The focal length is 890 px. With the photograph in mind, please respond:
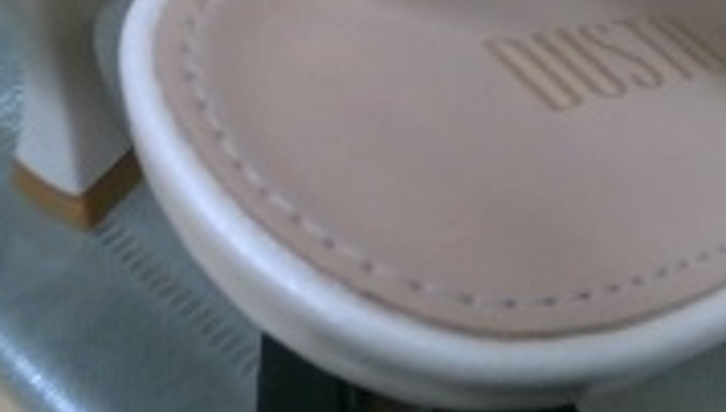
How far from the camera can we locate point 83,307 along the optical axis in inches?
5.18

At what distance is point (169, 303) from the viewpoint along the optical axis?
5.29 inches

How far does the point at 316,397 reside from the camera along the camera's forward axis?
0.081m

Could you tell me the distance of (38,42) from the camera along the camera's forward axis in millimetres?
118

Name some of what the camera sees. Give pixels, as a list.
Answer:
- white sandal (536, 161)

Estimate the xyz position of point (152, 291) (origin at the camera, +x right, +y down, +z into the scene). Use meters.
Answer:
(-0.033, 0.013, 0.135)

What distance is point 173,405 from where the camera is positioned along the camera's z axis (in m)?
0.124

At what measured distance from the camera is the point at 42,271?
134 millimetres

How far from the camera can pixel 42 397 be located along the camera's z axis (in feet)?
0.398

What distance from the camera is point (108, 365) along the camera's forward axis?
0.126m

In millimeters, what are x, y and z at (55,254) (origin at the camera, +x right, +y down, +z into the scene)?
(-48, 8, 137)
